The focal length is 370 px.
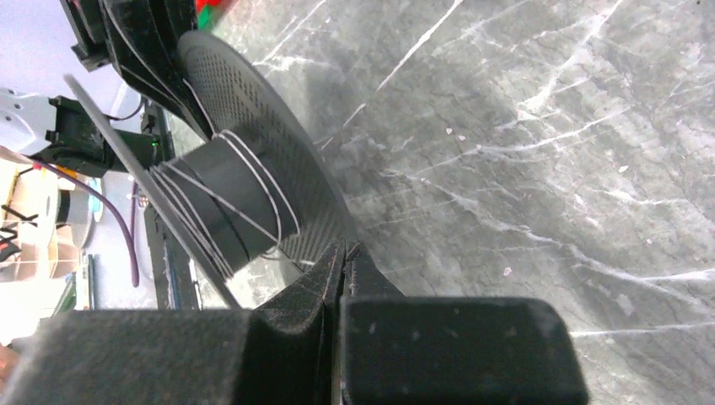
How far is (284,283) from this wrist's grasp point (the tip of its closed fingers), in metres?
0.205

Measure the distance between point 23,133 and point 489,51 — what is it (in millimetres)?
513

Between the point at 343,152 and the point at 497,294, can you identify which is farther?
the point at 343,152

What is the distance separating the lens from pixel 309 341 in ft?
0.156

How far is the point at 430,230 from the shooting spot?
23.8 centimetres

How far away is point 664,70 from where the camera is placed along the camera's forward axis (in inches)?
6.46

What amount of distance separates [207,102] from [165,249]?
1.155 feet

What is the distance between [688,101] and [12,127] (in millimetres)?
602

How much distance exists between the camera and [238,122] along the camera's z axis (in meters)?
0.226

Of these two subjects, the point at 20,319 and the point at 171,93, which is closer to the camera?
the point at 171,93

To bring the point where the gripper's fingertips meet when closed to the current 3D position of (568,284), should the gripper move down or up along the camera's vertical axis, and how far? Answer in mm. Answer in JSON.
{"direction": "down", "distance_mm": 23}

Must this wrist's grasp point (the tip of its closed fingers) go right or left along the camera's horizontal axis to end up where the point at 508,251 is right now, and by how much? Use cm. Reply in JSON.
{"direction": "right", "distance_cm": 8.6}

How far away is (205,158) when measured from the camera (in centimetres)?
21.8

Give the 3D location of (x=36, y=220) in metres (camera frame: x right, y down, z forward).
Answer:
(-2.139, 0.129, 2.363)

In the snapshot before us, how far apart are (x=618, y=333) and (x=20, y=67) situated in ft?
3.108

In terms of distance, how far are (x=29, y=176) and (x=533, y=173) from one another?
330.4 cm

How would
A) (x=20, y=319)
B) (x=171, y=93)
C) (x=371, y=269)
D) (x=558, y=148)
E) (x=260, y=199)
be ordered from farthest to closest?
(x=20, y=319), (x=171, y=93), (x=260, y=199), (x=558, y=148), (x=371, y=269)

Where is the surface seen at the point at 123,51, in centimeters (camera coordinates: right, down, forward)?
(-15.7, -9.8, 23.7)

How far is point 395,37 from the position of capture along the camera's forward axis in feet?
0.896

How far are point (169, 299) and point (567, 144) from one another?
504 millimetres

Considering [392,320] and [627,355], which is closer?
[392,320]

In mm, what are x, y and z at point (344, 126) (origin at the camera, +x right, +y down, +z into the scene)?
(-16, -61, 302)

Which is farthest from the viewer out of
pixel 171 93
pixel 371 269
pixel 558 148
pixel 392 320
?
pixel 171 93

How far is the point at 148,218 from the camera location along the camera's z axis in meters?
0.578

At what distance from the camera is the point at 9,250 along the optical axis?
2.161 meters

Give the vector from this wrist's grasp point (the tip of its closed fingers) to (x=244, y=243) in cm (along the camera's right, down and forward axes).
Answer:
(-6.5, 0.7, 6.7)

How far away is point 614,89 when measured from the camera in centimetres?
17.6
